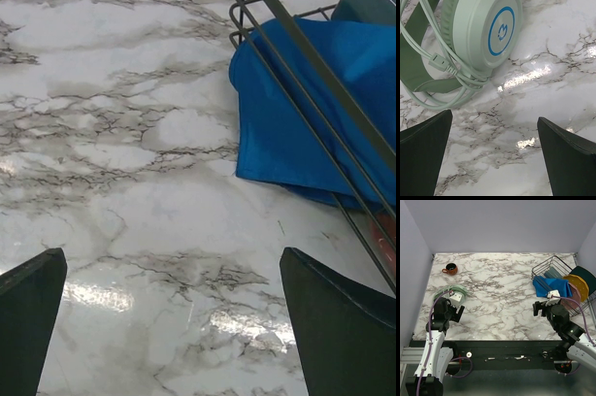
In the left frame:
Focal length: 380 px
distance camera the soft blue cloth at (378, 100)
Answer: 226 millimetres
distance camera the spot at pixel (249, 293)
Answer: 297 millimetres
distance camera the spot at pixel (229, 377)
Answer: 272 millimetres
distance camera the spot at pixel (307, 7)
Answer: 431 millimetres
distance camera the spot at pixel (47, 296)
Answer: 129 millimetres
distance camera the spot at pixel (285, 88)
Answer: 302 millimetres
